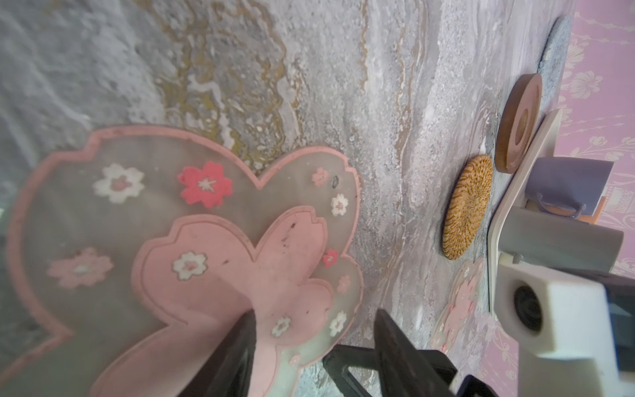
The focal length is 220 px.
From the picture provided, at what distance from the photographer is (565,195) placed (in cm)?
37.3

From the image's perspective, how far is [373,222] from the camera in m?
0.14

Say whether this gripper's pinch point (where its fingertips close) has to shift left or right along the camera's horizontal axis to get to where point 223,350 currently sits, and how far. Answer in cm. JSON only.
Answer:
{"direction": "left", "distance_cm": 2.8}

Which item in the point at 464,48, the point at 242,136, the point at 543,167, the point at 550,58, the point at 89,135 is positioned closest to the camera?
the point at 89,135

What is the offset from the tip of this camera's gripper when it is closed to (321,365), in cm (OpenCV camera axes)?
(0.5, 5.3, 5.1)

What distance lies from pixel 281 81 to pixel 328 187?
4.8 centimetres

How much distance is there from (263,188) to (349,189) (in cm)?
4.9

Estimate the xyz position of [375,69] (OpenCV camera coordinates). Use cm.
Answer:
(3.0, -5.8, 11.1)

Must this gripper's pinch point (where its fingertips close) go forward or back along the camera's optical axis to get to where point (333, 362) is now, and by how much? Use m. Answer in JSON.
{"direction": "forward", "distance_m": 0.049}

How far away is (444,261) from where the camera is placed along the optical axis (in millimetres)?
241

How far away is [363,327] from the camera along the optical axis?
0.17m

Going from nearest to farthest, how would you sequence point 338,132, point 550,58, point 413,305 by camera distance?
point 338,132 < point 413,305 < point 550,58

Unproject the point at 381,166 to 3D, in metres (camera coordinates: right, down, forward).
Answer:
(0.039, -0.015, 0.133)

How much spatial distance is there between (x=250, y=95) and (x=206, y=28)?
0.067 ft

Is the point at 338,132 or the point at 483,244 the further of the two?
the point at 483,244

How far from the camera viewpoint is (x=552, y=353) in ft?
0.30

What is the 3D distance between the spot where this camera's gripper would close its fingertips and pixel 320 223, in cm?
4.2

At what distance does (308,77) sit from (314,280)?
0.09 m

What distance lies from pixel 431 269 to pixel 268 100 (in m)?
0.22

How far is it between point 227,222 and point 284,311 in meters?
0.06

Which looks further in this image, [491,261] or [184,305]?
[491,261]

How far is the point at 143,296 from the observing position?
0.235 feet

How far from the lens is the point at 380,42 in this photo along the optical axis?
0.357ft

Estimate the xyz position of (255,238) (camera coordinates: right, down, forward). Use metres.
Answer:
(-0.025, 0.017, 0.092)

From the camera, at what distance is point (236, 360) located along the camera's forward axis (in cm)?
7.3

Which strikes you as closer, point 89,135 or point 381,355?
point 89,135

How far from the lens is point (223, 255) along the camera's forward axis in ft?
0.28
